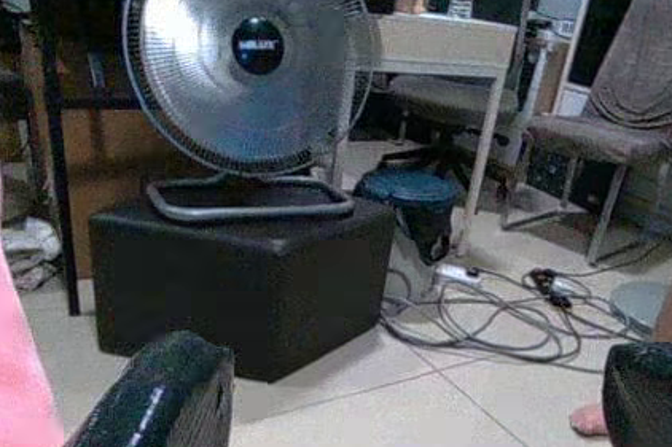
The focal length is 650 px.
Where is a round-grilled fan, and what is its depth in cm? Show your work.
Pixel: (250, 31)
Edge pixels: (131, 78), (370, 78)
Size in pixels = 370 - 131 = 239 px
Real size ≈ 42.9 cm
Depth = focal length · real size / size in pixels = 650 · 42.9 / 239 = 116.7 cm
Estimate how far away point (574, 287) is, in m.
1.78
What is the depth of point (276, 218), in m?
1.21
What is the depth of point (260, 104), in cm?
116.2
